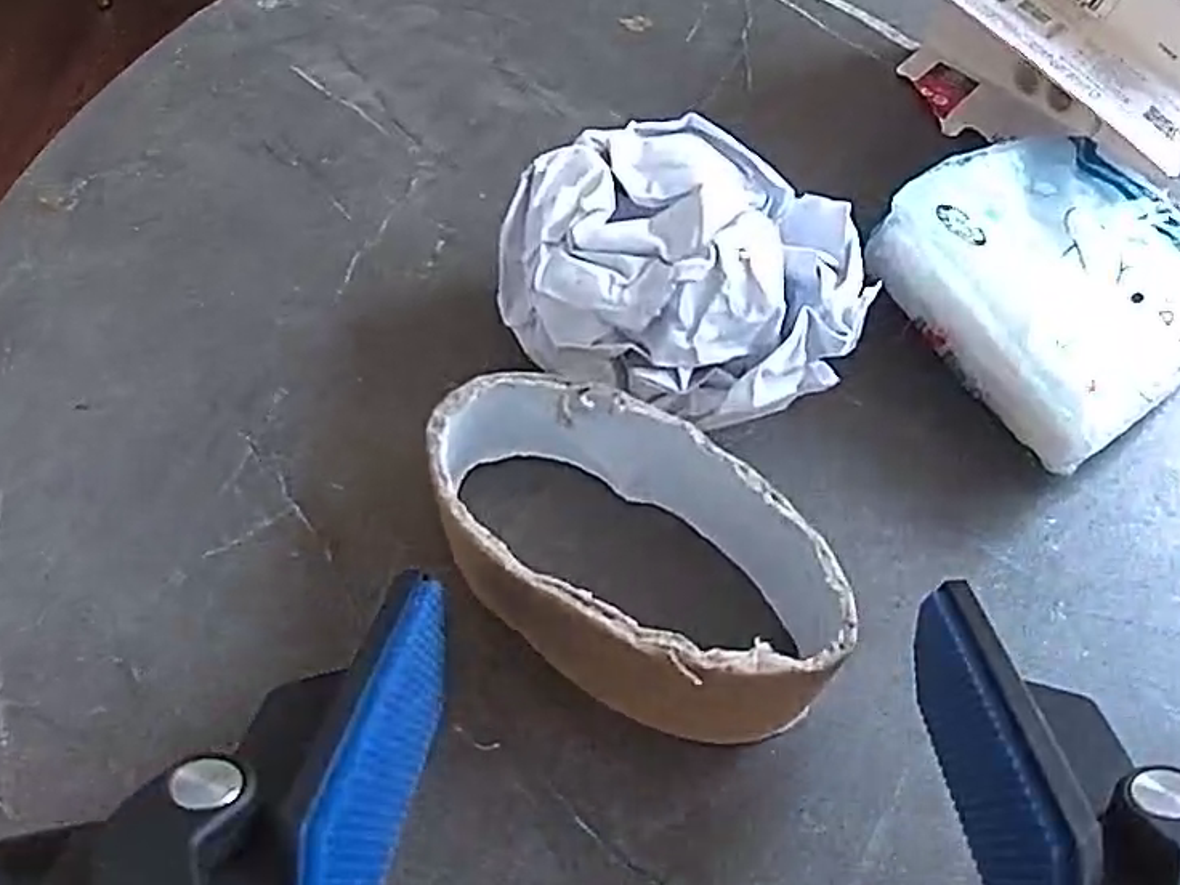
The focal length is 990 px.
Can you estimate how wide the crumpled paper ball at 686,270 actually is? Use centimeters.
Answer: It's about 5.6 cm across.
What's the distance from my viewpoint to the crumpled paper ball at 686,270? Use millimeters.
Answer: Around 134 mm.
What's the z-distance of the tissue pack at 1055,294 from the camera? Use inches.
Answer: Maybe 6.4 in.
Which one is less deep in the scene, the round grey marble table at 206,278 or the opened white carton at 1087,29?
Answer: That's the round grey marble table.
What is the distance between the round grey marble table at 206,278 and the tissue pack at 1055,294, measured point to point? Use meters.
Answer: Roughly 0.150 m.
